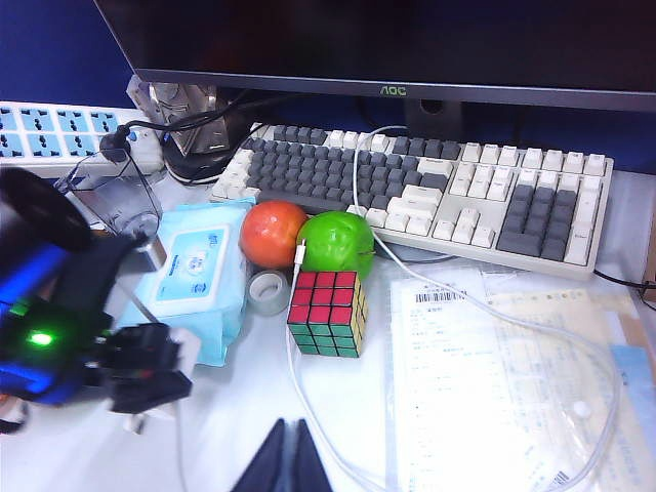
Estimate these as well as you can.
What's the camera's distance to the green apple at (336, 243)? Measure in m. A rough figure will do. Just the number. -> 0.44
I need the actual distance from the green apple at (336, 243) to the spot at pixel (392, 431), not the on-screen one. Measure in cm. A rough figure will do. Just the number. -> 17
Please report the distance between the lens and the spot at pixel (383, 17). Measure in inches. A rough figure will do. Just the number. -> 14
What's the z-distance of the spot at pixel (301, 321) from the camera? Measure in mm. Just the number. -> 403
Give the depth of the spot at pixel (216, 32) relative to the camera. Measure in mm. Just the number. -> 441
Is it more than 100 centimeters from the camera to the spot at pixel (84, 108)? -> No
